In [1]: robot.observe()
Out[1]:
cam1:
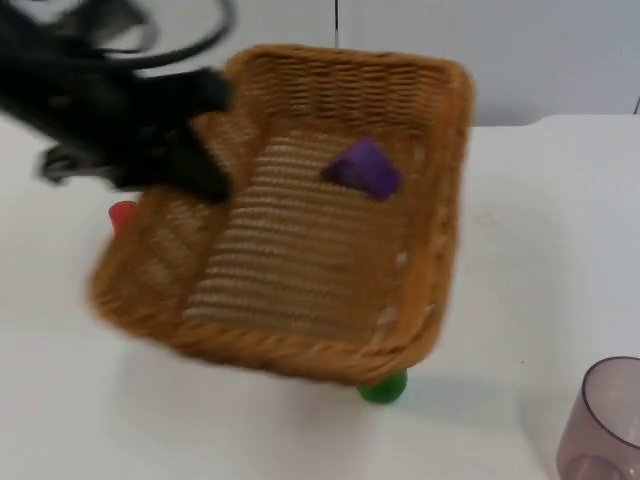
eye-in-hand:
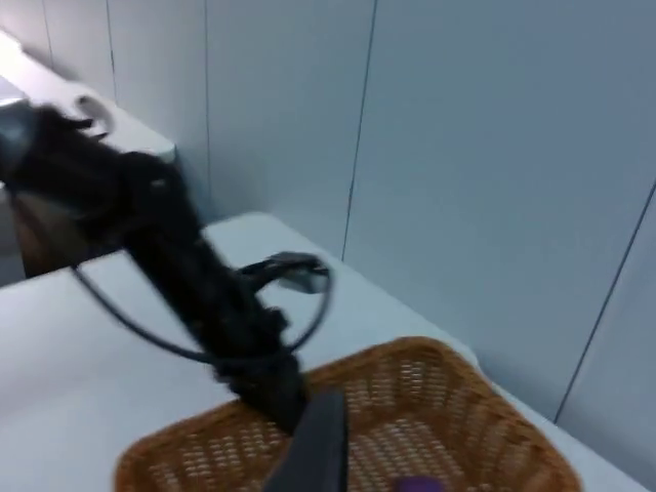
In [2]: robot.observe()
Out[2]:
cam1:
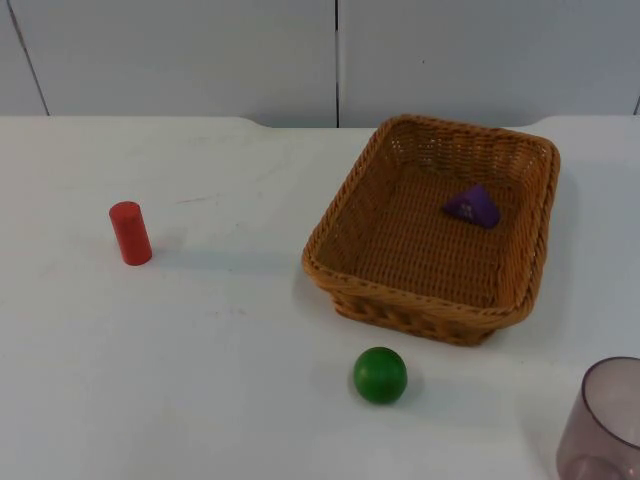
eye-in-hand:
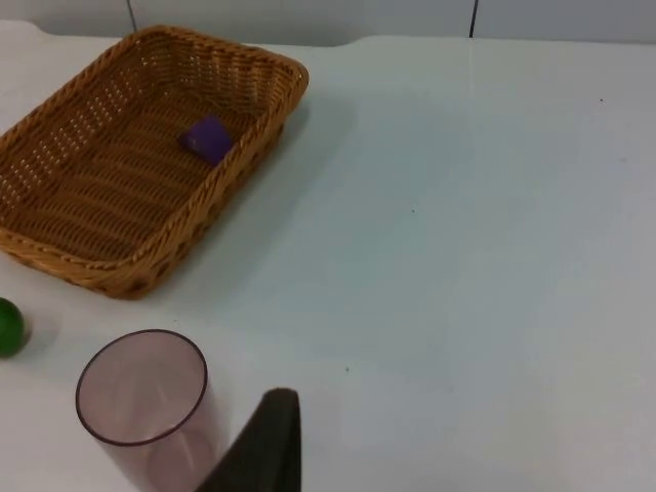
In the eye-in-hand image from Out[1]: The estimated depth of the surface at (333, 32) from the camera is 35.3in.
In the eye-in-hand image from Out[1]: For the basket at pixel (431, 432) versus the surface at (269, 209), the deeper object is the surface at (269, 209).
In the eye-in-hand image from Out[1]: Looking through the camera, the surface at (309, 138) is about 40.2in away.
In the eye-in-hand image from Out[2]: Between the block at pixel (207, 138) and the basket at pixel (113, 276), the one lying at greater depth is the block.
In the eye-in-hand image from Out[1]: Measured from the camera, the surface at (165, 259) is 17.4in away.
